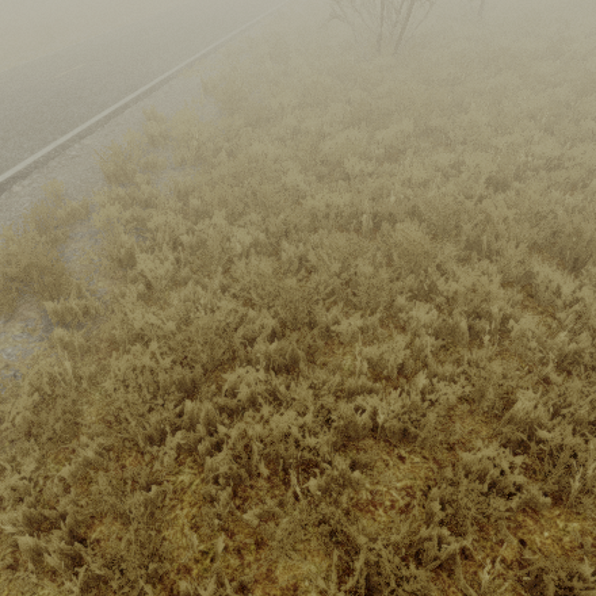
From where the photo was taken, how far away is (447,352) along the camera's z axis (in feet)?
15.3

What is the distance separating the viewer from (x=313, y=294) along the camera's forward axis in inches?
186

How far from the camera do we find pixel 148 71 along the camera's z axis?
13.6 m

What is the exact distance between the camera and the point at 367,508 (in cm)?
341

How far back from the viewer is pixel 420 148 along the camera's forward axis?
8.41m

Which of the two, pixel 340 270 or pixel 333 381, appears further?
pixel 340 270

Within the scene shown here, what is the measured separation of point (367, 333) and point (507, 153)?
4397 mm

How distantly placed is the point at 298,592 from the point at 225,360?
2.19m

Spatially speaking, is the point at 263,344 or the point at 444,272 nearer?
the point at 263,344

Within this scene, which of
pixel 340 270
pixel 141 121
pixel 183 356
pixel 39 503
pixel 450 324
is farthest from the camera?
pixel 141 121

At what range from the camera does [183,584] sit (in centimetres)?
267

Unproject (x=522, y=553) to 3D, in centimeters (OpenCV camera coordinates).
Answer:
(143, 165, 290)

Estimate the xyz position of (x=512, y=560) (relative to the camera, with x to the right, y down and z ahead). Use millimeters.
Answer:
(1492, 1847, 3152)

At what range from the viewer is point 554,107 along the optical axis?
28.6 feet

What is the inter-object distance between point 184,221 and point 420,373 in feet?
13.3

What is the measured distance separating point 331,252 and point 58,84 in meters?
12.1

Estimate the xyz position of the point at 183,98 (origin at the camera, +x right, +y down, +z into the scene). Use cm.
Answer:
(-316, -543, 1175)

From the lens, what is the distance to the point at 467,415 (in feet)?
13.4

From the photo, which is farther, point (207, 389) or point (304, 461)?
point (207, 389)

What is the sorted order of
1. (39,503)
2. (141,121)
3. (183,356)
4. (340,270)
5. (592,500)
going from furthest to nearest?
(141,121) > (340,270) > (183,356) > (39,503) > (592,500)

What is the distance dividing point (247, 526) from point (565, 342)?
3377mm

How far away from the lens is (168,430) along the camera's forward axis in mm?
3592
